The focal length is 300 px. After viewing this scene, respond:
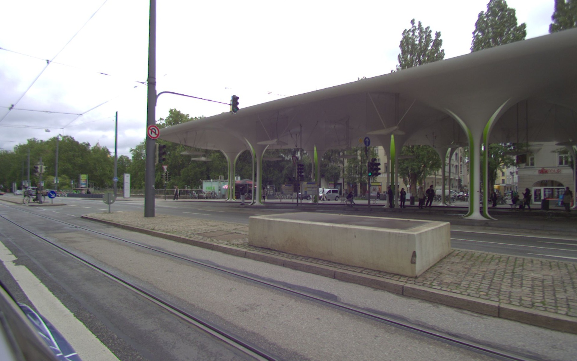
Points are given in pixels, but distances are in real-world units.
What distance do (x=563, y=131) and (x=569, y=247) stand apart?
27.2m

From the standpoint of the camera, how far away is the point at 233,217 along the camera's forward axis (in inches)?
604

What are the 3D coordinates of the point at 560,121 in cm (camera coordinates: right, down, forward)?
(2119, -432, 2300)

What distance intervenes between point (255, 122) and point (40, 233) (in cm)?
1541

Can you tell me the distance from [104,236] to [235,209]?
49.2ft

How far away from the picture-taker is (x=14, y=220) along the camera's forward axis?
13.2 meters

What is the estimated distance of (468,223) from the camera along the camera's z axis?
1378 cm

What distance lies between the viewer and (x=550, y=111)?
2383cm

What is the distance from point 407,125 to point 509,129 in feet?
43.8

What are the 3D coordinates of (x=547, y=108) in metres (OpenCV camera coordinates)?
(21.03, -5.48, 23.95)

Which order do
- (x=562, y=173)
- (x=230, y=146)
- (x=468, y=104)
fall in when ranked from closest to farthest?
1. (x=468, y=104)
2. (x=230, y=146)
3. (x=562, y=173)

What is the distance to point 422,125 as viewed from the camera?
22651 mm

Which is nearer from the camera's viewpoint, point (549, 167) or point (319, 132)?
point (319, 132)

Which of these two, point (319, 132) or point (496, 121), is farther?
point (319, 132)

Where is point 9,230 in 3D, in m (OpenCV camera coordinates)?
(-9.25, 1.68, 10.09)

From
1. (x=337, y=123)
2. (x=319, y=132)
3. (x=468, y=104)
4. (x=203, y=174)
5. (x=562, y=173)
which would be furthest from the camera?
(x=203, y=174)

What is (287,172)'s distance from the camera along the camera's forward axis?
64.2m

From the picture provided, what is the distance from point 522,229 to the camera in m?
12.0

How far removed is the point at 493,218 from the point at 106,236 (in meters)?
16.8

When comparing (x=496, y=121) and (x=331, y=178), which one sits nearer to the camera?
(x=496, y=121)

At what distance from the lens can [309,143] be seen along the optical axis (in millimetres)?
31526

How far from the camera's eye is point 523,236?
948 cm

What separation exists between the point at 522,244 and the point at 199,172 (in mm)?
69808
